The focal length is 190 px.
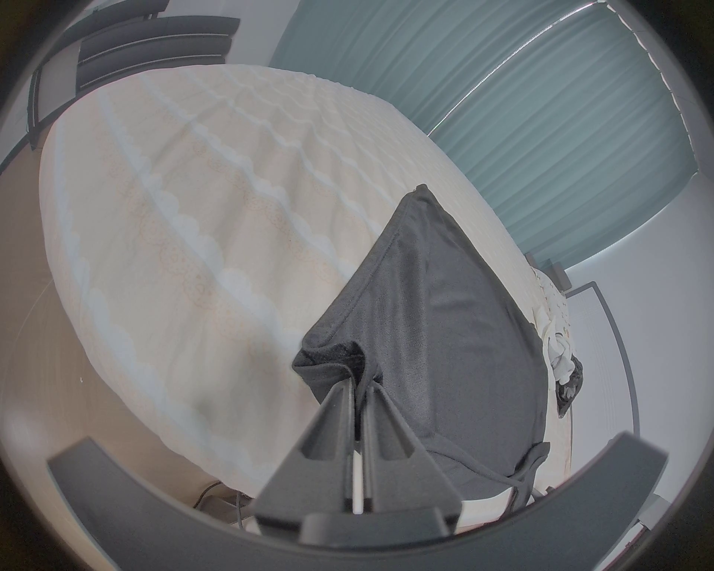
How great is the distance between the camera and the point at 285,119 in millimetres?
219

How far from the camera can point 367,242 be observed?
7.73 inches

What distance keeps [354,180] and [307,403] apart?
249mm

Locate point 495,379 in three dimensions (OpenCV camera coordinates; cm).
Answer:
(20.3, 13.6, 22.5)

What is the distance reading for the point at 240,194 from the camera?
134 mm

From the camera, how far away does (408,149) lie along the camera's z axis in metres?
0.483

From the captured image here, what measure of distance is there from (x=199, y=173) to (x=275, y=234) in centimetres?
8.9

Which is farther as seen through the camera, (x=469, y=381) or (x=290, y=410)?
(x=469, y=381)

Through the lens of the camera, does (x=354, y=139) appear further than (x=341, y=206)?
Yes

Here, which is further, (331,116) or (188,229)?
(331,116)

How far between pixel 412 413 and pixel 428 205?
0.983ft

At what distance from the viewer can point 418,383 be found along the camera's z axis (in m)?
0.141

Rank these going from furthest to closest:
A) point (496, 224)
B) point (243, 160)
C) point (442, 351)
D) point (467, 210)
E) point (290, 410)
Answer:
point (496, 224)
point (467, 210)
point (442, 351)
point (243, 160)
point (290, 410)

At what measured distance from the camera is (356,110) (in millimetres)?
423

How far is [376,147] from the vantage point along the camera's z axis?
344 millimetres

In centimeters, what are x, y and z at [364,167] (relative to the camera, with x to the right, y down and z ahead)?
(1.3, -18.2, 26.9)

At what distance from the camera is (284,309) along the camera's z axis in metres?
0.122

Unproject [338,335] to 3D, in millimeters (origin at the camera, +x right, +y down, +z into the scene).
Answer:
(-12, 35, 132)

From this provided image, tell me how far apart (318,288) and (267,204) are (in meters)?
0.083

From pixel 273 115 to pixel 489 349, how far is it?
471 millimetres

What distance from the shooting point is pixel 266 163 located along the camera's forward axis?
0.531ft

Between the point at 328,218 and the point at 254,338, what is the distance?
0.127 m

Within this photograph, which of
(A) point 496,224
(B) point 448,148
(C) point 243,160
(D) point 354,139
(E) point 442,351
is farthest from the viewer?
(B) point 448,148
